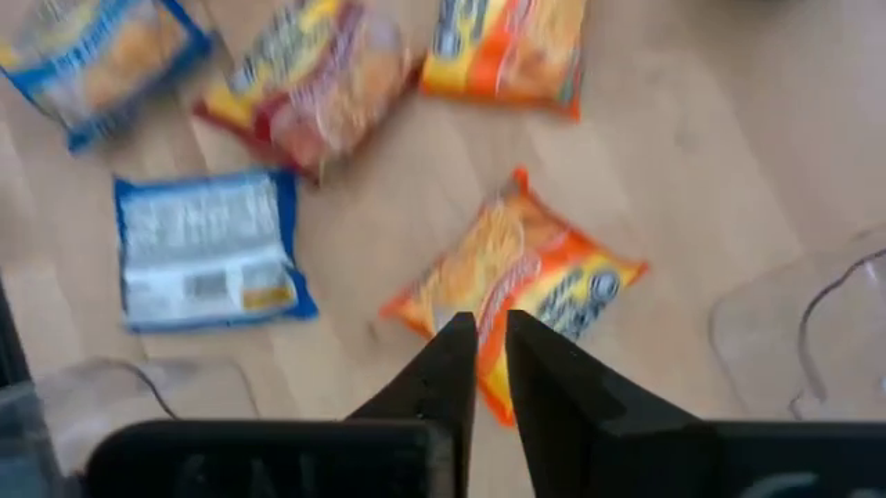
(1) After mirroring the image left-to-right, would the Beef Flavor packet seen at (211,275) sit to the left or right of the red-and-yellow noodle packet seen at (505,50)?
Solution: Right
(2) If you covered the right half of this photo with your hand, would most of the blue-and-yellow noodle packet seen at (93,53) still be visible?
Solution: Yes
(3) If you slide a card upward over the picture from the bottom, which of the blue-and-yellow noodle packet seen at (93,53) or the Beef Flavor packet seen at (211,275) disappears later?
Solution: The blue-and-yellow noodle packet
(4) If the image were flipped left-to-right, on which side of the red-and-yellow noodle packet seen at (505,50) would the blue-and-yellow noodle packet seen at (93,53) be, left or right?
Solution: Right
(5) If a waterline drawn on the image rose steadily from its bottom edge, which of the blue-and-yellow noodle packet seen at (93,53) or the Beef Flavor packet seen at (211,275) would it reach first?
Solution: The Beef Flavor packet
